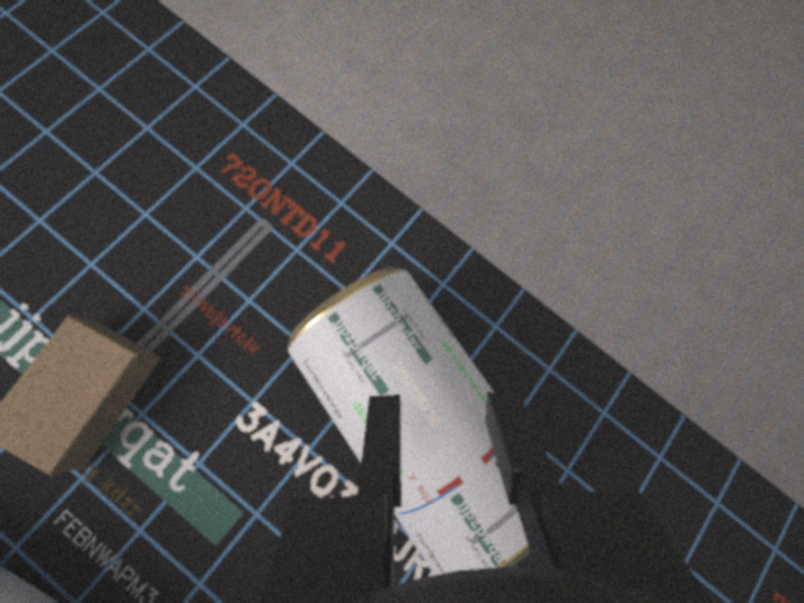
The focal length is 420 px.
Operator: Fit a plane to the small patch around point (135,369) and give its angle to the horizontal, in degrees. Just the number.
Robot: 89
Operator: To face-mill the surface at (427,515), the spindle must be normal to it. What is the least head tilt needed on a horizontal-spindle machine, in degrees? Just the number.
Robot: 49
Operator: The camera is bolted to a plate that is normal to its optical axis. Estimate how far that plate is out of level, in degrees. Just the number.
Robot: 14
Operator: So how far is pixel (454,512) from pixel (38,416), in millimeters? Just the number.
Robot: 183
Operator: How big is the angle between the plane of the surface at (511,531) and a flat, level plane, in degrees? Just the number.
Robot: 1
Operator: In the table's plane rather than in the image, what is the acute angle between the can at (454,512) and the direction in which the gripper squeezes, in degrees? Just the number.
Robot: 56
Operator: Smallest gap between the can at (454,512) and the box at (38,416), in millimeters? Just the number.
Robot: 70
